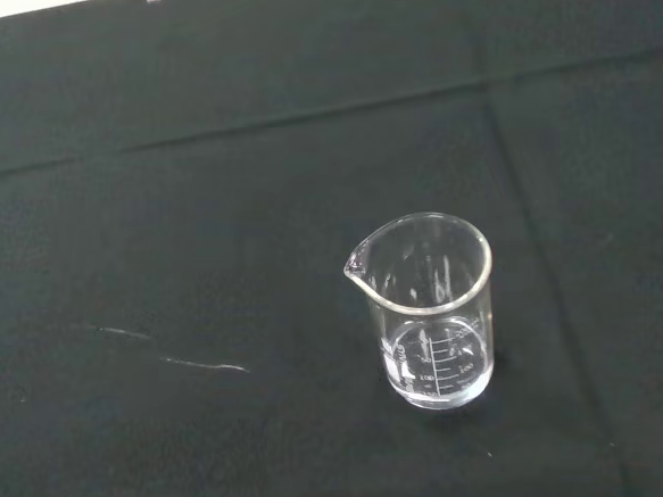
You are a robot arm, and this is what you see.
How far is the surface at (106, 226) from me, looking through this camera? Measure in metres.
0.577
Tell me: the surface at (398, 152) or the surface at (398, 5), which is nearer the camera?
surface at (398, 152)
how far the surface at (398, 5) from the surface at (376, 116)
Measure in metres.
0.191
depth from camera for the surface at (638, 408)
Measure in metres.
0.377
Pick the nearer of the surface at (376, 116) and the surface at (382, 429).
surface at (382, 429)
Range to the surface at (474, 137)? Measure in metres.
0.562
